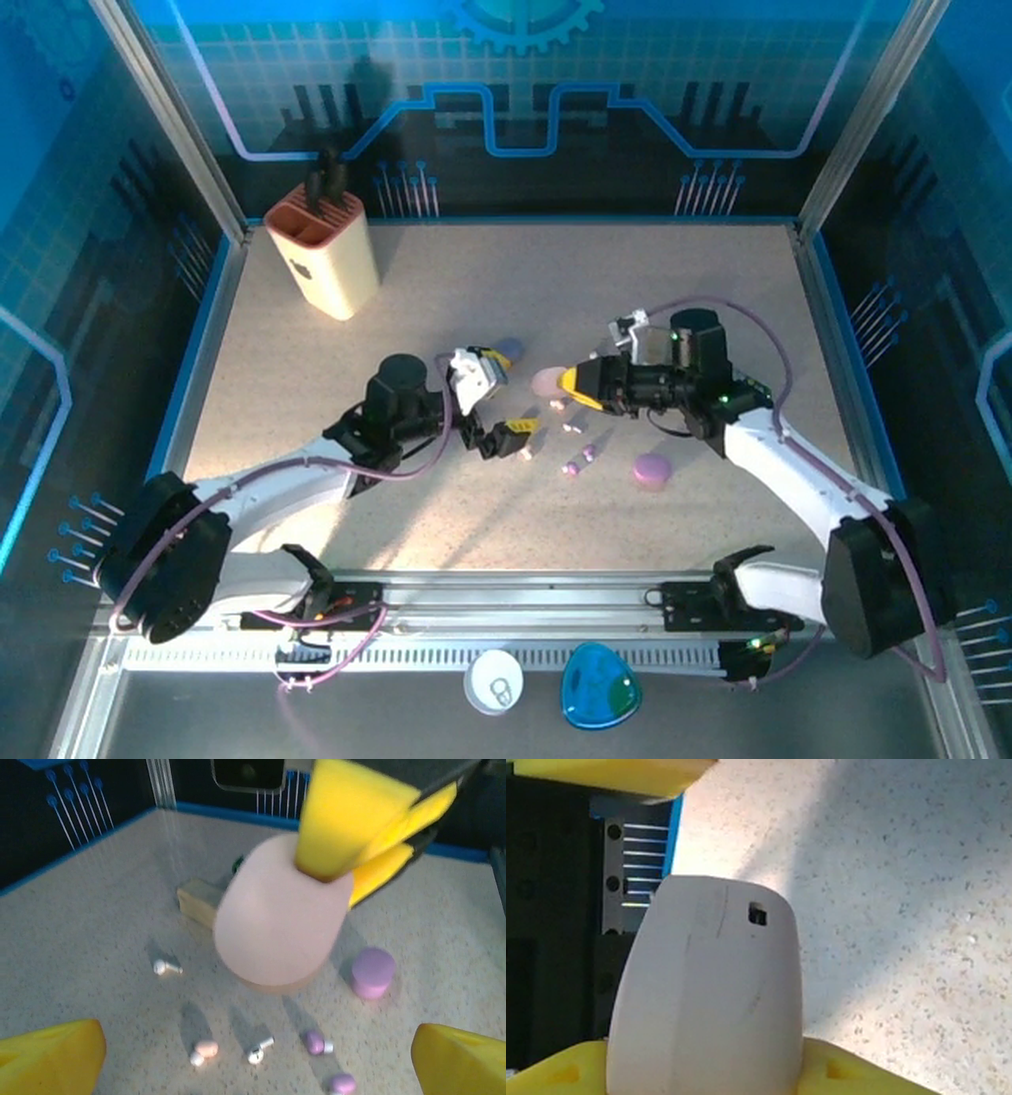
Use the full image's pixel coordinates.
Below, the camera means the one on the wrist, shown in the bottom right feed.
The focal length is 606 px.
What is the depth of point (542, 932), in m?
0.205
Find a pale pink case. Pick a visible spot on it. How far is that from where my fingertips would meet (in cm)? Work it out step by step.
Where the fingertips would meet: pixel (704, 1078), depth: about 9.3 cm
Pale pink case: pixel (699, 1057), depth: about 7.7 cm
Ahead = object depth - fingertip depth = 7.7 - 9.3 = -1.6 cm
Right of the fingertips: about -0.1 cm
Down from the fingertips: about -0.9 cm
Total distance = sqrt(ahead^2 + right^2 + down^2) = sqrt((-1.6)^2 + (-0.1)^2 + (-0.9)^2) = 1.8 cm
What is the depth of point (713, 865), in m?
0.629
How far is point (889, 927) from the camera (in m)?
0.364
